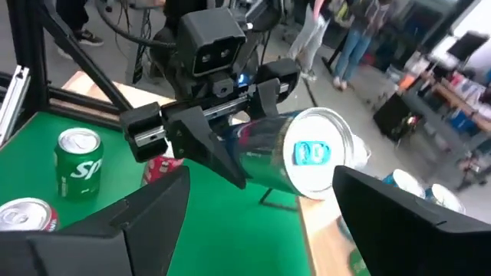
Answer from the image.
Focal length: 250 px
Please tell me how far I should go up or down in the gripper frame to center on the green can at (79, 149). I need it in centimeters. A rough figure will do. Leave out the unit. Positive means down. 9
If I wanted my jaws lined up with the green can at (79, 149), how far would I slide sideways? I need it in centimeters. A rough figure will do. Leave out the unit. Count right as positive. -26
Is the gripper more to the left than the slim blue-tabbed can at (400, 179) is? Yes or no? Yes
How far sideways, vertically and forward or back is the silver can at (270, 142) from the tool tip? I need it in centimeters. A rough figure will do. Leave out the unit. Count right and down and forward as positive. (0, 0, 4)
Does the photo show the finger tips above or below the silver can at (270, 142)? Below
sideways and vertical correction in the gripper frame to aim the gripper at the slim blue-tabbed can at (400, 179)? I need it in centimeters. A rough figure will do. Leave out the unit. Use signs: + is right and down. (22, 13)
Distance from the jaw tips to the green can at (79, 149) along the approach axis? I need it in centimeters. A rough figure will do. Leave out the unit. 24
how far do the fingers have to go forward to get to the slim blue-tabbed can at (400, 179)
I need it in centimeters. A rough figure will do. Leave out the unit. 22
